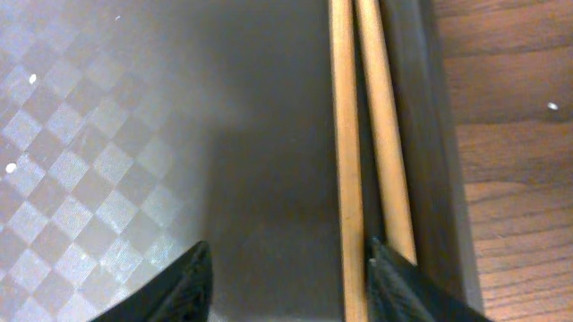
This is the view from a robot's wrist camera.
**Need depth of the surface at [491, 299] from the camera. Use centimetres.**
9.8 centimetres, roughly.

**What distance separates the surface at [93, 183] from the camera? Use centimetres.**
Around 10.8 centimetres.

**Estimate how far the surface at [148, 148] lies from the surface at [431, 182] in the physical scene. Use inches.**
~4.0 inches

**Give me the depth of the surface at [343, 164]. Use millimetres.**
About 98 millimetres.

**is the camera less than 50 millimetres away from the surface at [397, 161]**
No.

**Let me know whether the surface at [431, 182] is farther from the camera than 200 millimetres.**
No.

